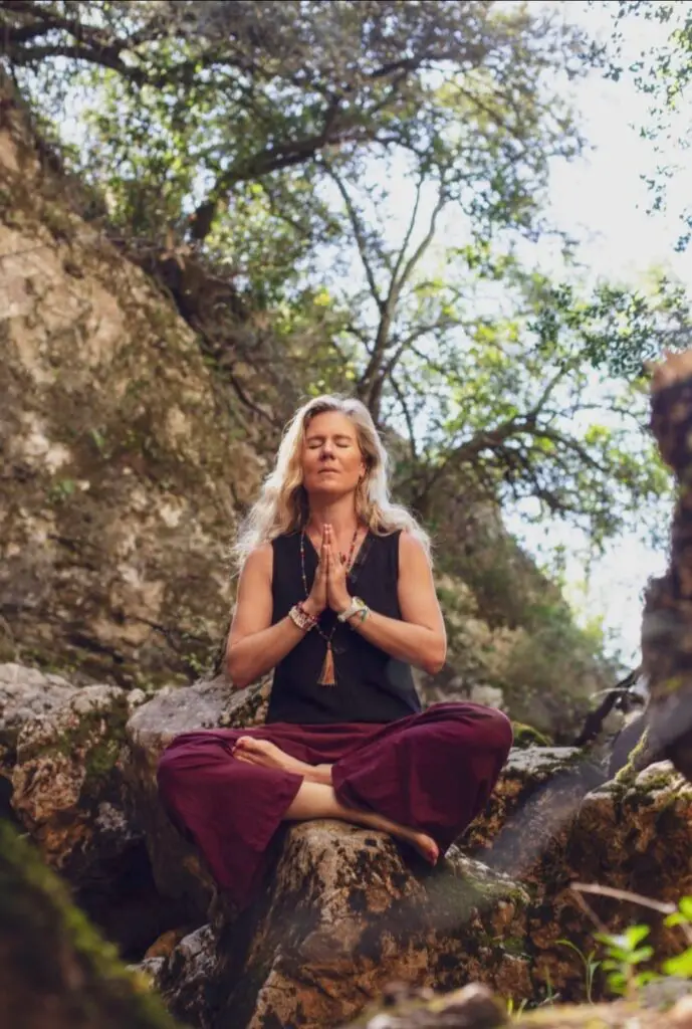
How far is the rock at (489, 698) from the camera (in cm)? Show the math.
Edge pixels: (470, 691), (504, 701)
Physical span ≈ 27.8 cm
Span in pixels = √((504 − 470)² + (701 − 691)²) = 35 px
Focal length ≈ 1200 px
Distance = focal length × physical span / span in pixels = 1200 × 27.8 / 35 = 953.1 cm
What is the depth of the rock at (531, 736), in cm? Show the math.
Edge pixels: (513, 741), (551, 741)
Physical span ≈ 19.4 cm
Span in pixels = 551 − 513 = 38 px
Distance = focal length × physical span / span in pixels = 1200 × 19.4 / 38 = 612.6 cm
